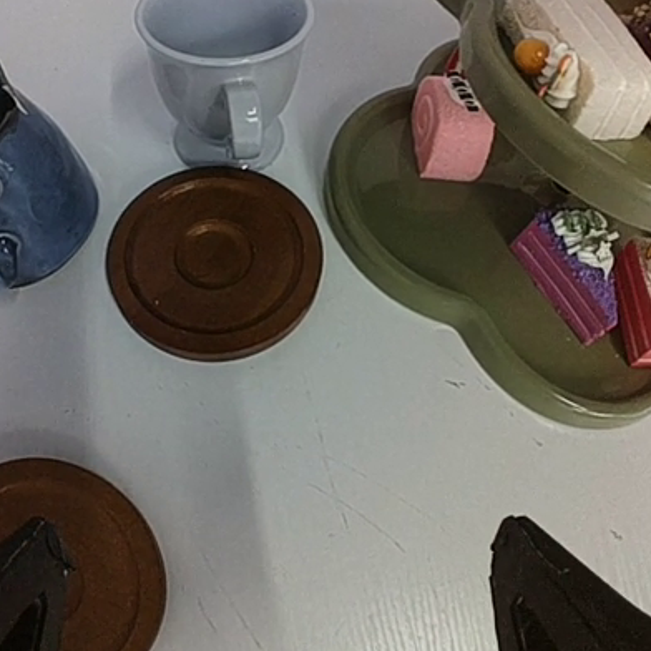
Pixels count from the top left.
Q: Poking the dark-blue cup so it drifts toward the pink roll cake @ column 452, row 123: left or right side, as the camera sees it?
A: left
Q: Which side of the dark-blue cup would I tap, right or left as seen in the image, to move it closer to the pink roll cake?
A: left
